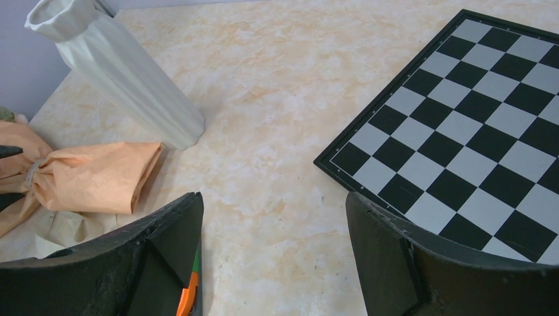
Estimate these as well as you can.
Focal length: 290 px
To open up space between the gripper and the chessboard @ column 445, row 151, which way should the gripper move sideways? Answer in JSON.
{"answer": "left"}
Which direction, right or left, gets the white ribbed vase @ column 103, row 54 over to the chessboard @ column 445, row 151? Answer in JSON.
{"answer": "right"}
Which vertical direction in the frame gets the chessboard @ column 445, row 151 over to the white ribbed vase @ column 103, row 54? Answer in JSON.
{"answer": "up"}
Is advancing the gripper 60 mm too little to take its fingertips up to the chessboard @ column 445, row 151? Answer in JSON.
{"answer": true}
